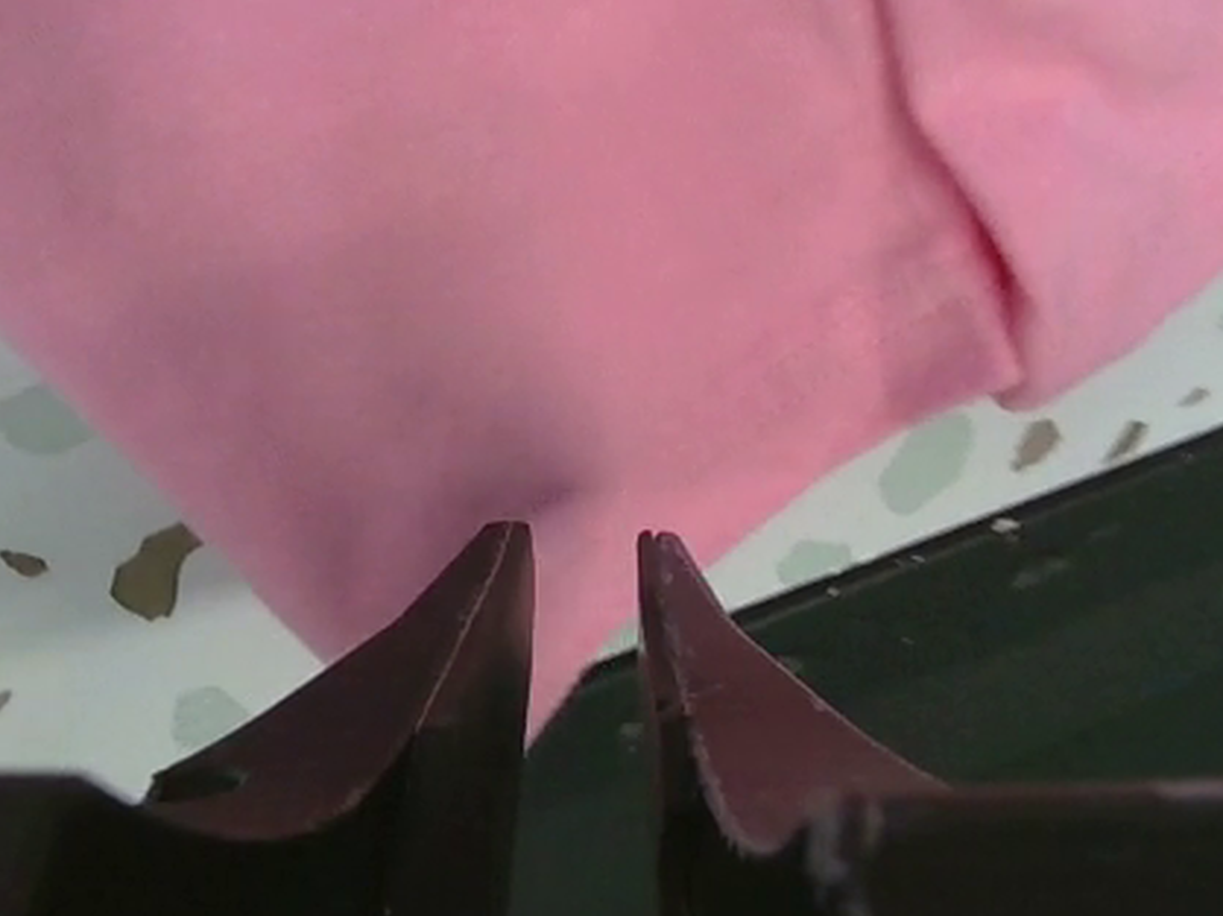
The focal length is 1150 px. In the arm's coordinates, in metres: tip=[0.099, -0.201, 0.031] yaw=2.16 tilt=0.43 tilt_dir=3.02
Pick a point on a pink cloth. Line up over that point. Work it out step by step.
Pink cloth: at (563, 86)
Spot straight below the gripper: (549, 468)
Gap right in the image: about 0.003 m
Gap up in the image: about 0.056 m
Image right, in the arm's axes = (cos(yaw), sin(yaw)) = (cos(2.16), sin(2.16)) = (-0.556, 0.831)
Image up, in the arm's axes = (-sin(yaw), cos(yaw)) = (-0.831, -0.556)
Move = gap right * image right + gap up * image up = 0.003 * (-0.556, 0.831) + 0.056 * (-0.831, -0.556) = (-0.048, -0.029) m
Target = tip + move = (0.099, -0.201) + (-0.048, -0.029) = (0.051, -0.230) m
Distance to move = sqrt((-0.048)^2 + (-0.029)^2) = 0.056 m
Lined up to begin with (within 0.02 m)? 0.056 >= 0.02, so no
